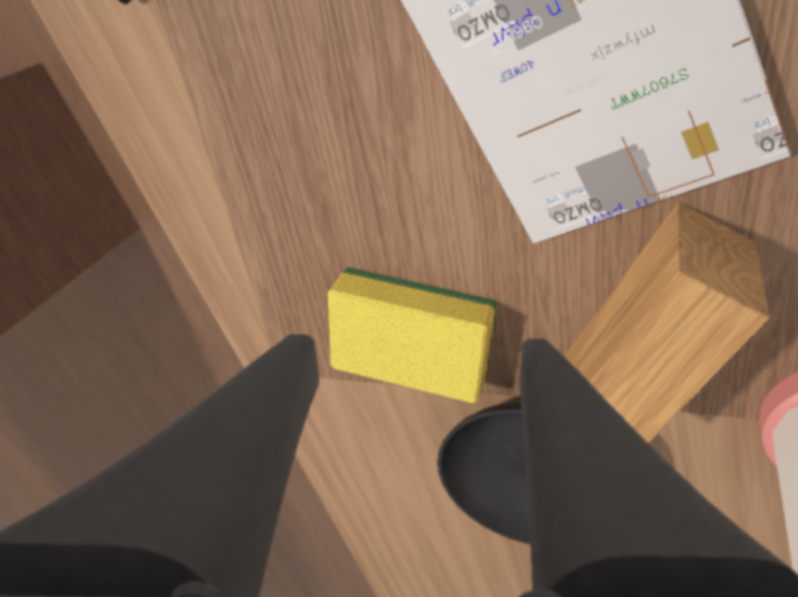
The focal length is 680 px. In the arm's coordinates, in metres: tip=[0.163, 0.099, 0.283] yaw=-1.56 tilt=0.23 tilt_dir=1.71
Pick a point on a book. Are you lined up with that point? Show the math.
Book: pixel (586, 51)
Spot straight below the gripper: (576, 22)
Error right in the image ≈ 0.006 m
Error up in the image ≈ -0.014 m
Image right, in the arm's axes = (cos(yaw), sin(yaw)) = (cos(-1.56), sin(-1.56)) = (0.011, -1.000)
Image up, in the arm's axes = (-sin(yaw), cos(yaw)) = (1.000, 0.011)
Move = error right × image right + error up × image up = 0.006 × (0.011, -1.000) + (-0.014) × (1.000, 0.011) = (-0.014, -0.006) m
New position = tip + move = (0.163, 0.099) + (-0.014, -0.006) = (0.149, 0.093) m
Distance to move = √((-0.014)² + (-0.006)²) = 0.015 m
Lined up (within 0.02 m)? 0.015 < 0.02, so yes
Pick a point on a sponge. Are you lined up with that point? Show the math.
Sponge: pixel (410, 333)
Spot straight below the gripper: (576, 22)
Error right in the image ≈ -0.085 m
Error up in the image ≈ -0.197 m
Image right, in the arm's axes = (cos(yaw), sin(yaw)) = (cos(-1.56), sin(-1.56)) = (0.011, -1.000)
Image up, in the arm's axes = (-sin(yaw), cos(yaw)) = (1.000, 0.011)
Move = error right × image right + error up × image up = -0.085 × (0.011, -1.000) + (-0.197) × (1.000, 0.011) = (-0.198, 0.083) m
New position = tip + move = (0.163, 0.099) + (-0.198, 0.083) = (-0.035, 0.182) m
Distance to move = √((-0.198)² + 0.083²) = 0.215 m
Lined up (within 0.02 m)? 0.215 ≥ 0.02, so no
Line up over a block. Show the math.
Block: pixel (673, 320)
Spot straight below the gripper: (576, 22)
Error right in the image ≈ 0.067 m
Error up in the image ≈ -0.123 m
Image right, in the arm's axes = (cos(yaw), sin(yaw)) = (cos(-1.56), sin(-1.56)) = (0.011, -1.000)
Image up, in the arm's axes = (-sin(yaw), cos(yaw)) = (1.000, 0.011)
Move = error right × image right + error up × image up = 0.067 × (0.011, -1.000) + (-0.123) × (1.000, 0.011) = (-0.122, -0.068) m
New position = tip + move = (0.163, 0.099) + (-0.122, -0.068) = (0.041, 0.031) m
Distance to move = √((-0.122)² + (-0.068)²) = 0.140 m
Lined up before the move (within 0.02 m)? 0.140 ≥ 0.02, so no
